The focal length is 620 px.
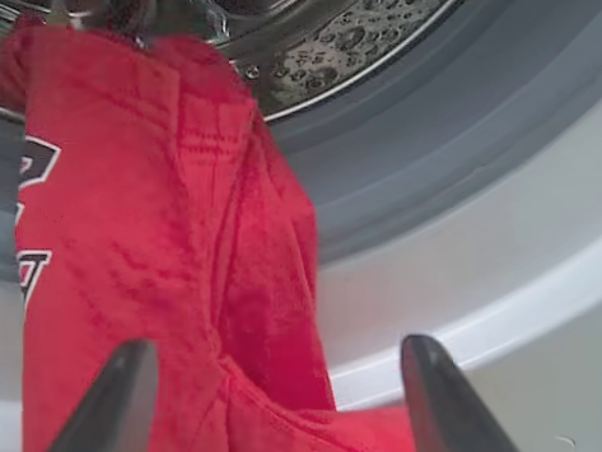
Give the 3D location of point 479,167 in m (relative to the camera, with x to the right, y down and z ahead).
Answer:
(0.058, -0.019, 0.207)

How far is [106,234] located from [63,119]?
3.9 centimetres

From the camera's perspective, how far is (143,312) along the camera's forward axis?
0.154 m

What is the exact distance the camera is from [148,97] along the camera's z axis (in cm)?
18.2

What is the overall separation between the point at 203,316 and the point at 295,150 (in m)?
0.086

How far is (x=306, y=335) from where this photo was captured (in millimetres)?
181

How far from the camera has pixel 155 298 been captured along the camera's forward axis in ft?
0.508

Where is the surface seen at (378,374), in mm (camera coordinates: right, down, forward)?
(29, 55, 225)

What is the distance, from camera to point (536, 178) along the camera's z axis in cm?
20.8

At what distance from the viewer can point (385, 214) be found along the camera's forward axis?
21.1 cm

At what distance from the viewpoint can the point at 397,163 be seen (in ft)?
0.693

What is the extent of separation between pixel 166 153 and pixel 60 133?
0.029 meters

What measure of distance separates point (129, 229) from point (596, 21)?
0.484ft

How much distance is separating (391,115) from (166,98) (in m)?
0.081

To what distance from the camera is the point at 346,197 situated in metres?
0.210

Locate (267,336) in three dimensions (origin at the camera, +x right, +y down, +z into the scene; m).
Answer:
(-0.010, 0.033, 0.181)

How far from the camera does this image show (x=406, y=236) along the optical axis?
0.701 ft
